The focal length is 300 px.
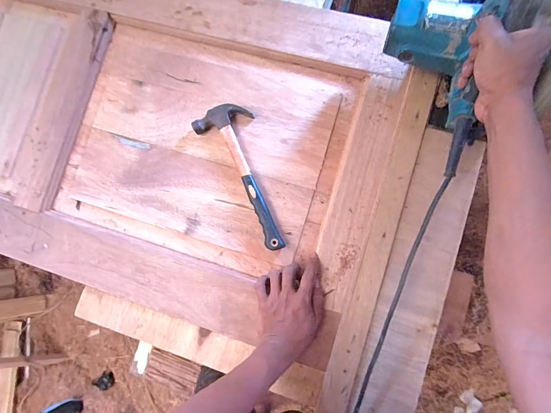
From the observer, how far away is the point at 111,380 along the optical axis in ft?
4.764

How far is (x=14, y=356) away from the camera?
1.537 metres

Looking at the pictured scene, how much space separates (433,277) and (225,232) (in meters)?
0.360

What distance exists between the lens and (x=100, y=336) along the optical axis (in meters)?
1.491

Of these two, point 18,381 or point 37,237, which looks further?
point 18,381

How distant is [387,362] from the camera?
1.552ft

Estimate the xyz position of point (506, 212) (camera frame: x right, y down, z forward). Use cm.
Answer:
(23.1, 0.6, 29.6)

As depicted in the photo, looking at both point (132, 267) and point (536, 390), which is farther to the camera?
point (132, 267)

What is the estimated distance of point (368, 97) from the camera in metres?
0.533

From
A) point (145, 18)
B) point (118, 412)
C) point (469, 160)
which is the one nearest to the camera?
point (469, 160)

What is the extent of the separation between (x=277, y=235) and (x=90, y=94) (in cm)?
49.1

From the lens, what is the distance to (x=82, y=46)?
24.32 inches

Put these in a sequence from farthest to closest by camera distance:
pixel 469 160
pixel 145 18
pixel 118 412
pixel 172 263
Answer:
pixel 118 412 > pixel 145 18 > pixel 172 263 > pixel 469 160

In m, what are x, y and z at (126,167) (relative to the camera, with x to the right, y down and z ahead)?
(-0.294, -0.077, 0.588)

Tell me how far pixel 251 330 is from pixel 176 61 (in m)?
0.533

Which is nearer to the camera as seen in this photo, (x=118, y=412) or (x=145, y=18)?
(x=145, y=18)

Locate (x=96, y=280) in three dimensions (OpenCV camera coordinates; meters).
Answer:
(-0.339, 0.141, 0.564)

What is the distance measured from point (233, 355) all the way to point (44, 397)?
1655 millimetres

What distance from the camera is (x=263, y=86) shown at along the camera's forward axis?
0.568 meters

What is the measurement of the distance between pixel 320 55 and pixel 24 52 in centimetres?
64.3

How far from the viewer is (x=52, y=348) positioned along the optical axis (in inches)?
63.43

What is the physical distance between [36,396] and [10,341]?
0.321 meters

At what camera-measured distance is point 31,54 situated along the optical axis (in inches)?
25.38
